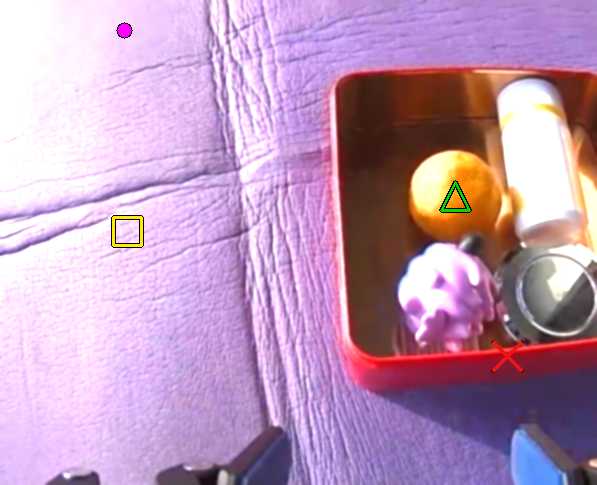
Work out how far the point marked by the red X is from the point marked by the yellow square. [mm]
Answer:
approx 267 millimeters
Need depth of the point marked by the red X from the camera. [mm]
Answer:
Estimated at 250 millimeters.
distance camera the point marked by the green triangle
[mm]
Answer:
Close to 297 millimeters.
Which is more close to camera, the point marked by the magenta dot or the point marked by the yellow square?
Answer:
Pretty sure it's the point marked by the yellow square.
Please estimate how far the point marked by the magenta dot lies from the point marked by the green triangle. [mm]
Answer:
Somewhere around 369 millimeters.
